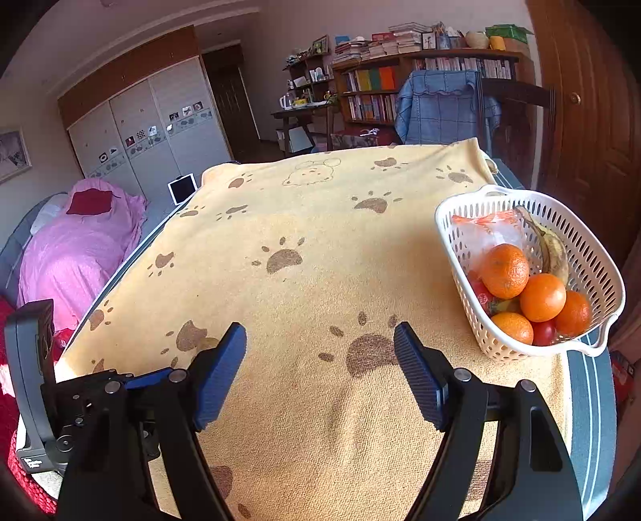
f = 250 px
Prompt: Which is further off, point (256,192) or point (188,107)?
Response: Point (188,107).

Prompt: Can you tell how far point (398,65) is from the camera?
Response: 1.21 m.

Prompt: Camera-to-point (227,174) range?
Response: 0.57 m.

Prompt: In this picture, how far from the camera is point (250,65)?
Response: 3.57 m.

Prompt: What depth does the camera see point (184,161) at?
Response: 3.15 m.

